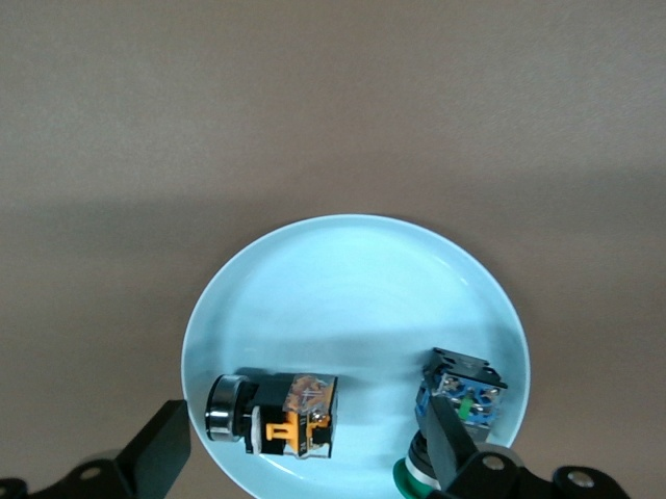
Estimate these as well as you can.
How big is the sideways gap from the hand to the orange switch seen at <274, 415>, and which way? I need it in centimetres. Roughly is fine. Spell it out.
Left two centimetres.
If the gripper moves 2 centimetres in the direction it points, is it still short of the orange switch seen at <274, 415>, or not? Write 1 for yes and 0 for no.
1
